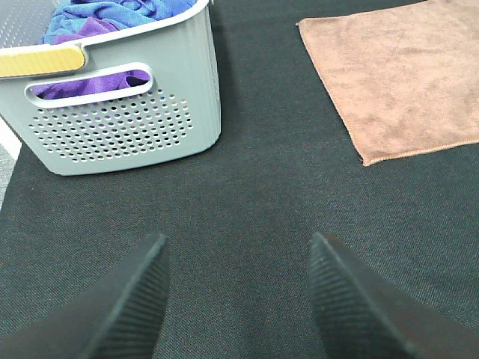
How far must the end effector move forward until its tips are level with the basket at column 128, row 127? 0.290 m from the fingertips.
Sideways distance, fingertips to the basket at column 128, row 127? 0.115 m to the left, approximately.
